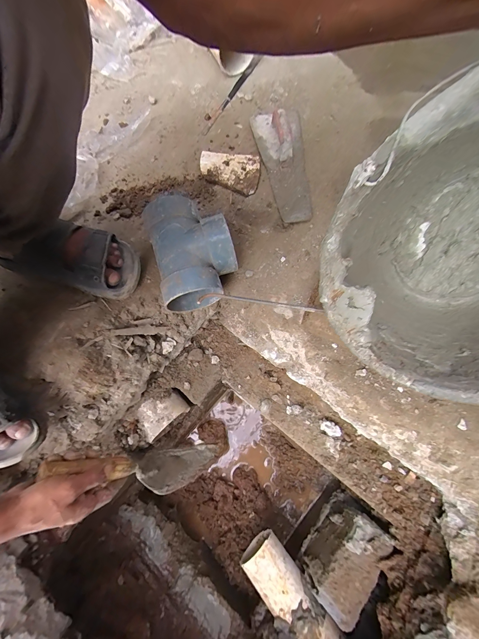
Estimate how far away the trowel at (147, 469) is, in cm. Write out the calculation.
Edges: (37, 479), (218, 459)
Actual size ≈ 30.6 cm
Size in the image = √((218 − 37)² + (479 − 459)²) = 182 px
Focal length ≈ 260 px
Depth = focal length × actual size / size in the image = 260 × 30.6 / 182 = 43.7 cm
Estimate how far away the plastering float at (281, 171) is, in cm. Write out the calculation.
Edges: (273, 110), (301, 222)
Actual size ≈ 23.0 cm
Size in the image = √((301 − 273)² + (222 − 110)²) = 115 px
Depth = focal length × actual size / size in the image = 260 × 23.0 / 115 = 52.0 cm
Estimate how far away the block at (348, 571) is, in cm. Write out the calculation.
Edges: (366, 514), (320, 604)
Actual size ≈ 20.3 cm
Size in the image = √((366 − 320)² + (604 − 514)²) = 101 px
Depth = focal length × actual size / size in the image = 260 × 20.3 / 101 = 52.3 cm
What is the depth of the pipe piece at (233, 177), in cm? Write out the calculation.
Edges: (200, 173), (260, 173)
Actual size ≈ 12.2 cm
Size in the image = 260 − 200 = 60 px
Depth = focal length × actual size / size in the image = 260 × 12.2 / 60 = 52.9 cm
